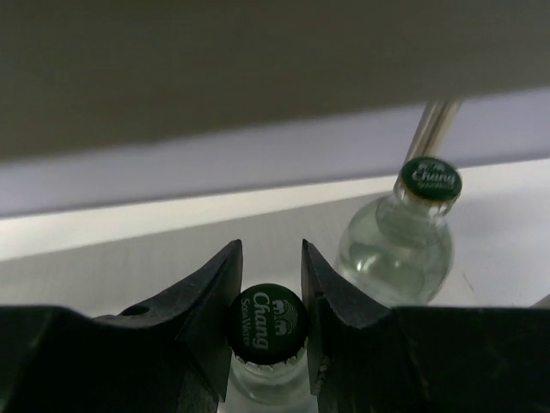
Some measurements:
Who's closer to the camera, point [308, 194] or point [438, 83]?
point [438, 83]
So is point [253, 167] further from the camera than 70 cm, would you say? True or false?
False.
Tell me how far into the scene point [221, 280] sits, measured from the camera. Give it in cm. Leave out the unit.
9.6
